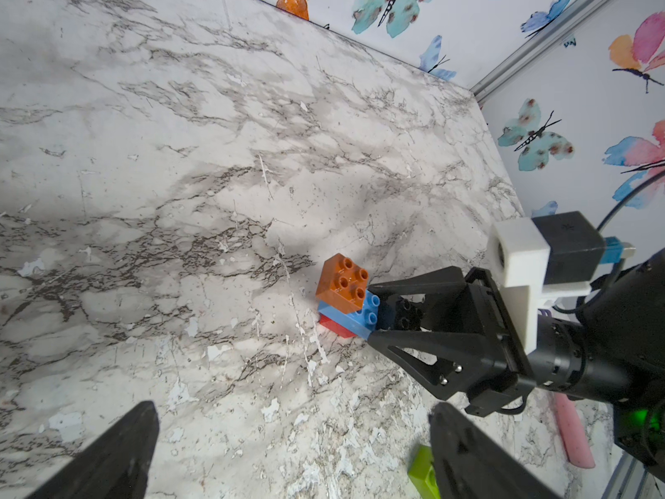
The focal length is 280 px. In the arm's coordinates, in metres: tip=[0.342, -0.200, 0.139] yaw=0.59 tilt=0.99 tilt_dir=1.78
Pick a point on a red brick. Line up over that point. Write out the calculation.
Red brick: at (336, 327)
Going straight down, the gripper lands at: (204, 399)
Gap right in the image ≈ 0.108 m
Gap up in the image ≈ 0.053 m
Image right, in the arm's axes = (cos(yaw), sin(yaw)) = (cos(0.59), sin(0.59)) = (0.831, 0.556)
Image up, in the arm's axes = (-sin(yaw), cos(yaw)) = (-0.556, 0.831)
Move = gap right * image right + gap up * image up = 0.108 * (0.831, 0.556) + 0.053 * (-0.556, 0.831) = (0.060, 0.104) m
Goal = tip + move = (0.342, -0.200) + (0.060, 0.104) = (0.402, -0.096) m
Length of the move = sqrt(0.060^2 + 0.104^2) = 0.120 m
Lined up to begin with (within 0.02 m)? 0.120 >= 0.02, so no
